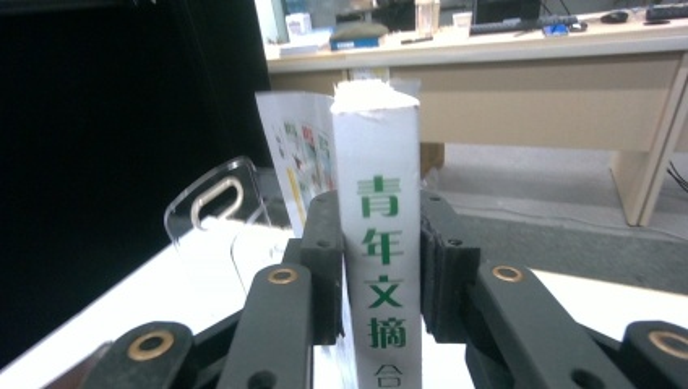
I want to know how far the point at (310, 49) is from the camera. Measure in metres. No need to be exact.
About 1.69 metres.
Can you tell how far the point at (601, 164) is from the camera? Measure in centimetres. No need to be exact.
About 186 centimetres.
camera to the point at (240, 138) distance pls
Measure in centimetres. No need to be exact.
About 148 centimetres.
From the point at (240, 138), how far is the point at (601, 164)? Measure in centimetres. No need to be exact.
About 184 centimetres.
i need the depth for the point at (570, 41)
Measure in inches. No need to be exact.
About 46 inches.
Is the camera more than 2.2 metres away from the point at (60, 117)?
No.
